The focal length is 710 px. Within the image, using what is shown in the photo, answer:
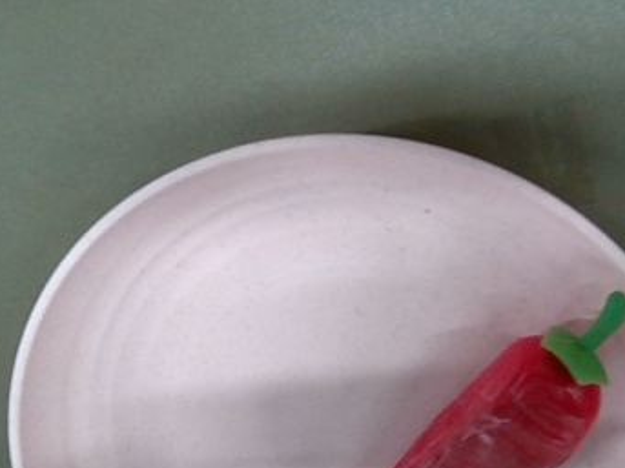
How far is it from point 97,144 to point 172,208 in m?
0.04

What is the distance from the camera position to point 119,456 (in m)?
0.22

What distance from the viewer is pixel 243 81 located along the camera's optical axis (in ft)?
0.66

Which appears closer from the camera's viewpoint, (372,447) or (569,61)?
(569,61)

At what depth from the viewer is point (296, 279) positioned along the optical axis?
202 mm

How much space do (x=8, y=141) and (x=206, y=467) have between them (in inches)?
4.47

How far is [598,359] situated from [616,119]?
0.212 feet

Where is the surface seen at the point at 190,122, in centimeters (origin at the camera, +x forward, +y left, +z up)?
(20.6, 3.3, 3.1)

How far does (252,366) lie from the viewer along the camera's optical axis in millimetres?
212

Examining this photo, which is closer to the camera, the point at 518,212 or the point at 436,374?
the point at 518,212

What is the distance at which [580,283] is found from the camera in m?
0.18

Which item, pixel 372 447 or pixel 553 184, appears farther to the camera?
pixel 372 447

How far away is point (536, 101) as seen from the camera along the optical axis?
185 millimetres

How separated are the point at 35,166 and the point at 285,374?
0.09 m

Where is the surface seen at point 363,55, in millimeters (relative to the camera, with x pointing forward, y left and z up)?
(191, -14, 47)

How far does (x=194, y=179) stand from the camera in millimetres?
187

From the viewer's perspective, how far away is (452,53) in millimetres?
186

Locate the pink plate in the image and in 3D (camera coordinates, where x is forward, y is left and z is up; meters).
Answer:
(234, 314), at (0.208, 0.022, -0.023)
